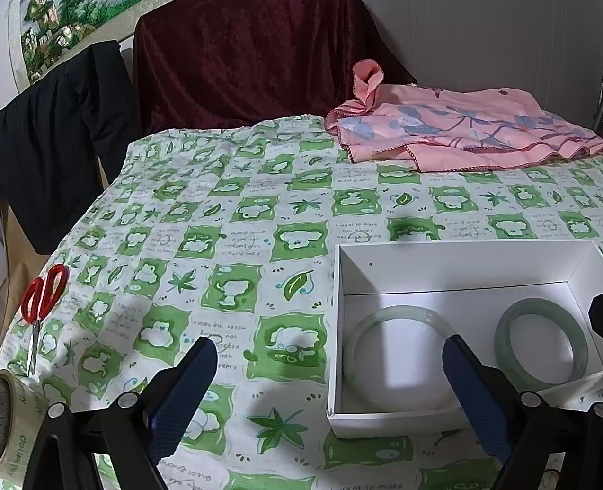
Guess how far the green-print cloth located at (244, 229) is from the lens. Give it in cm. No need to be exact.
Maybe 26 cm.
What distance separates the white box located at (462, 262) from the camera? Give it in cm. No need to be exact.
Looks like 15 cm.
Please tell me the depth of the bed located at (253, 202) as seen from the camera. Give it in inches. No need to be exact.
The camera is 11 in from the bed located at (253, 202).
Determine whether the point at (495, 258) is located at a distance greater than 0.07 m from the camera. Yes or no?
yes
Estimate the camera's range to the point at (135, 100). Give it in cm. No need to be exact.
48 cm or so.
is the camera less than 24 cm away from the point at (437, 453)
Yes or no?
yes
